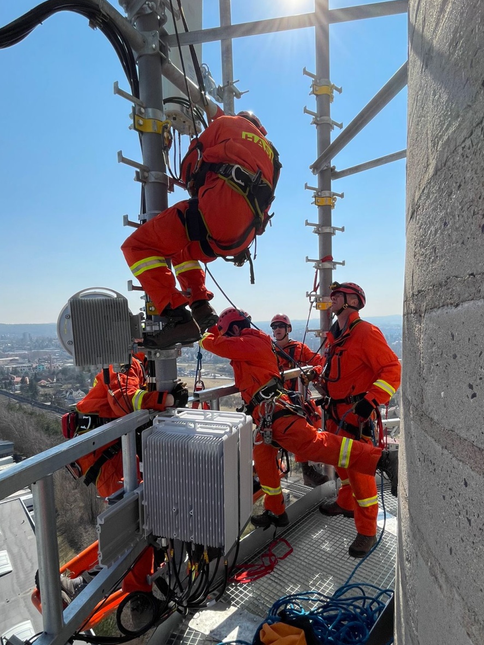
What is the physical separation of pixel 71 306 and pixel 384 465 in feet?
8.67

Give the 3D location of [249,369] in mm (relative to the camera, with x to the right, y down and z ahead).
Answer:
(71, 446, 3706)

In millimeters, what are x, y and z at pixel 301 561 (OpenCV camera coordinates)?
(496, 2003, 3239)

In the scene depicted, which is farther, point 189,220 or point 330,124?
point 330,124

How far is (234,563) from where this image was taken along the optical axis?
2608 millimetres

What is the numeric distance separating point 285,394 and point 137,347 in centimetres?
151

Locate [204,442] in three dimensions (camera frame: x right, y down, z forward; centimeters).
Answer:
(-20, 66, 217)

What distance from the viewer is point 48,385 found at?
24.4m

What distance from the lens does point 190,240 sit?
113 inches

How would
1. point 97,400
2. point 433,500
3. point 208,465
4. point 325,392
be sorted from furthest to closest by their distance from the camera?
point 325,392 > point 97,400 > point 208,465 > point 433,500

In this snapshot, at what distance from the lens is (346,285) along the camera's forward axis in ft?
14.2

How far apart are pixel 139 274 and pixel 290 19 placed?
2277 mm

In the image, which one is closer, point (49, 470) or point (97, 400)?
point (49, 470)

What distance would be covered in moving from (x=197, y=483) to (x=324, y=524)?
7.57 ft

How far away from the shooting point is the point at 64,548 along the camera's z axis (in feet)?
81.5

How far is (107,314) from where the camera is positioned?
8.21ft

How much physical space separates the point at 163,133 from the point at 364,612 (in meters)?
3.44

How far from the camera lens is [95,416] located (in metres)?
3.56

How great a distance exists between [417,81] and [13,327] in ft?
270

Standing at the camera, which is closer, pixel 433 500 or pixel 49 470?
pixel 433 500

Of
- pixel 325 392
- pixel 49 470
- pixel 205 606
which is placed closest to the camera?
pixel 49 470

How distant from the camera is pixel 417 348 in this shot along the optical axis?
1039 millimetres

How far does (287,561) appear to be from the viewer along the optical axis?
3.24m
